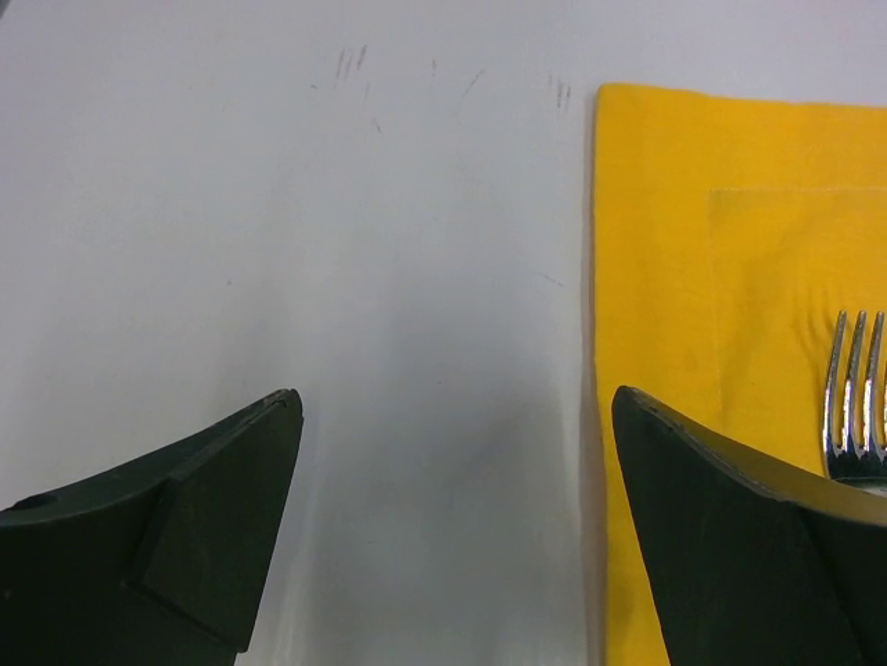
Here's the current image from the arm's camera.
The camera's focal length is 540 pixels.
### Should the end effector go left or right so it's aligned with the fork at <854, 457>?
right

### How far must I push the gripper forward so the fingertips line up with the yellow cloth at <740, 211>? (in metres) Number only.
0.088

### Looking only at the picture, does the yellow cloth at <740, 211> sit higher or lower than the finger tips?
higher

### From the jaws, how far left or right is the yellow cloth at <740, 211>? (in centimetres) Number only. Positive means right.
10.9

